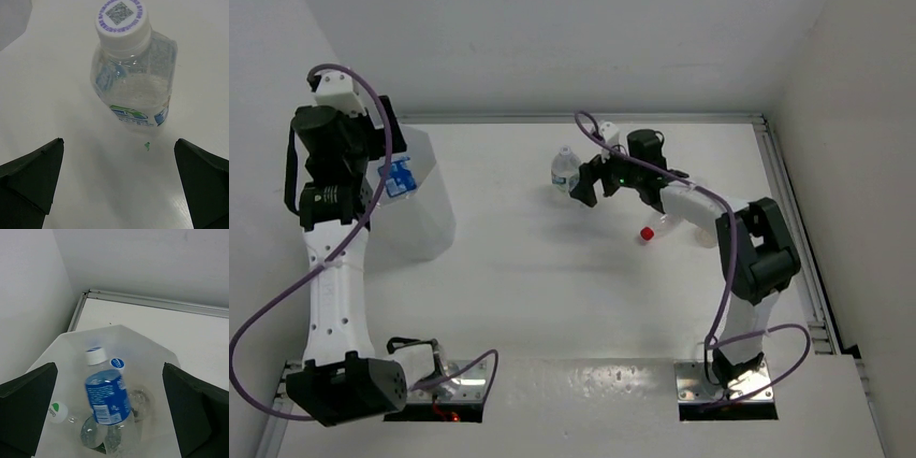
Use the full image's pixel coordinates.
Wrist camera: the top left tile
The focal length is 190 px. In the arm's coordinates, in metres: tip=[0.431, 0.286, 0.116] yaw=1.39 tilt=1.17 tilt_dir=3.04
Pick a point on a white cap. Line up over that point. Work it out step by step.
White cap: at (121, 19)
Where the gripper would land: (136, 157)
Offset right in the image ≈ 0.017 m, ignoring height (the point only appears left of the landing spot because of the viewpoint)
Offset up in the image ≈ 0.053 m
Image right, in the arm's axes = (cos(yaw), sin(yaw)) = (cos(1.39), sin(1.39)) = (0.180, 0.984)
Image up, in the arm's axes = (-sin(yaw), cos(yaw)) = (-0.984, 0.180)
Move = offset right * image right + offset up * image up = 0.017 * (0.180, 0.984) + 0.053 * (-0.984, 0.180) = (-0.049, 0.026) m
Goal = tip + move = (0.431, 0.286) + (-0.049, 0.026) = (0.382, 0.312) m
Length of the move = sqrt((-0.049)^2 + 0.026^2) = 0.055 m
Lined up before the move (within 0.02 m)? 0.055 >= 0.02, so no
